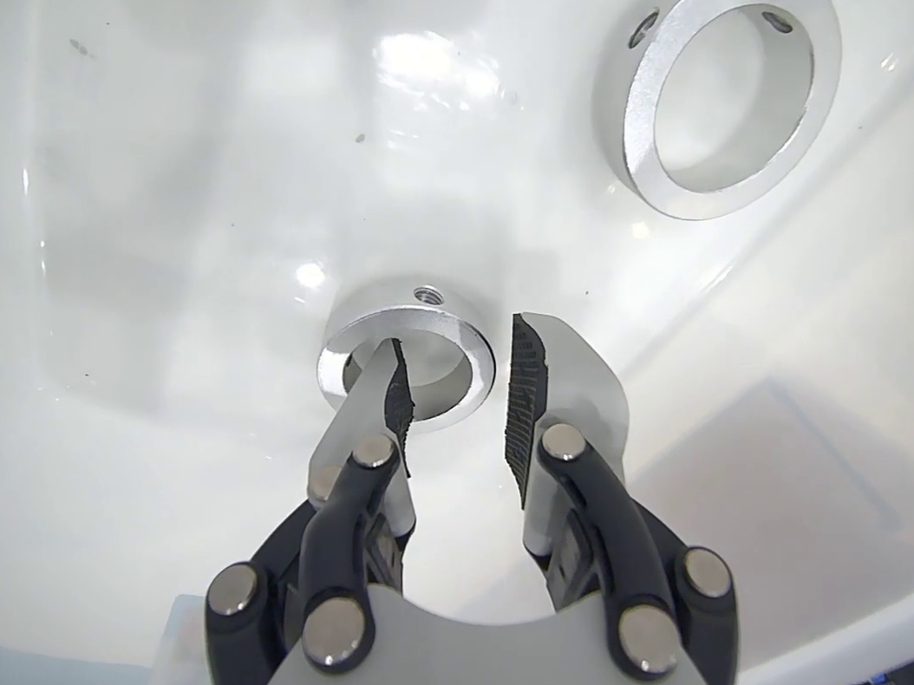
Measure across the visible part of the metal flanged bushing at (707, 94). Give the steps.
True span ~ 5.2 cm
Edge pixels: (597, 123), (840, 60)
Span in the image = sqrt((840 - 597)**2 + (123 - 60)**2) = 251 px
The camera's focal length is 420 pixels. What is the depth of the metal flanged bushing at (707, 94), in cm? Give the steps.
Distance = focal length * true span / span in the image = 420 * 5.2 / 251 = 8.7 cm
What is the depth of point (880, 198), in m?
0.12
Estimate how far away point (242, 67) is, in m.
0.08
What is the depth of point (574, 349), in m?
0.10
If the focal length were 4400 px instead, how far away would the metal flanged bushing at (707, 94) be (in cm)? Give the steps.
Distance = focal length * true span / span in the image = 4400 * 5.2 / 251 = 91.2 cm
